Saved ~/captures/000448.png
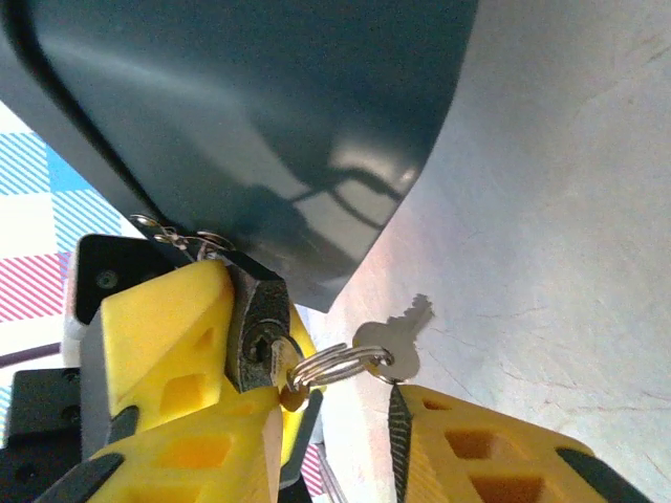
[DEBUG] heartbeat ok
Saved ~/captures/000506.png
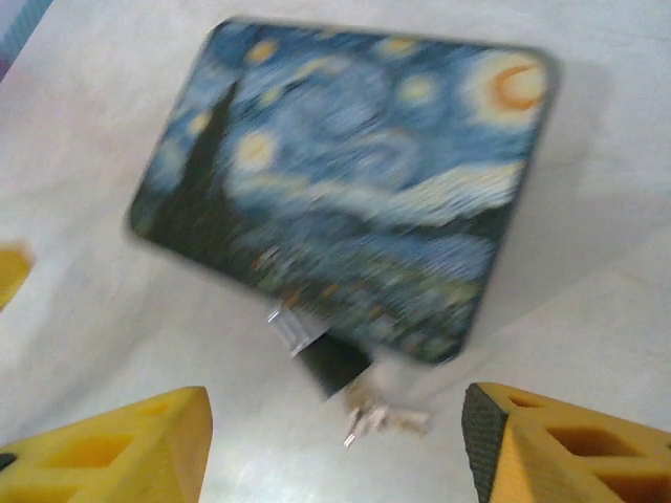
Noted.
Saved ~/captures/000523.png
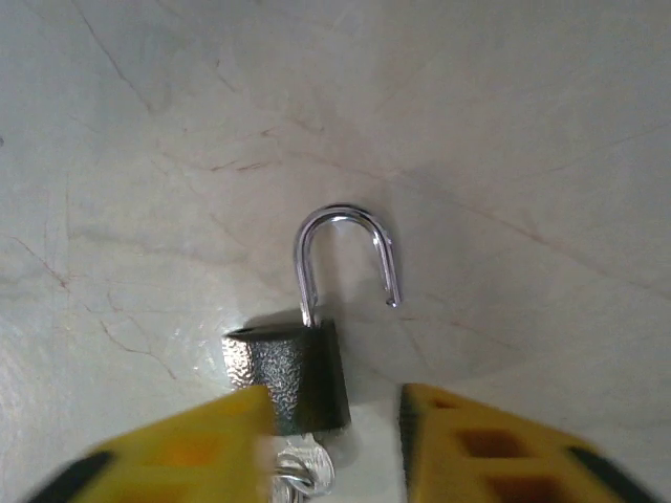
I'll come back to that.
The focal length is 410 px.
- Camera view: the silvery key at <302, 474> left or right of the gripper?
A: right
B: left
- B
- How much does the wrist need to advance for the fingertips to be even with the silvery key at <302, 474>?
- 13 mm
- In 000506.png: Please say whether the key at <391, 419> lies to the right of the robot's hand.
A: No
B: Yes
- B
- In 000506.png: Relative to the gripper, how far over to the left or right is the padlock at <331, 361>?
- 2 mm left
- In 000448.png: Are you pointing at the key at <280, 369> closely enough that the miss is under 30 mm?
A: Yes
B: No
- A
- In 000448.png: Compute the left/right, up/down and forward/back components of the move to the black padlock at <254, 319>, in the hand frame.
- 20 mm left, then 14 mm up, then 14 mm forward
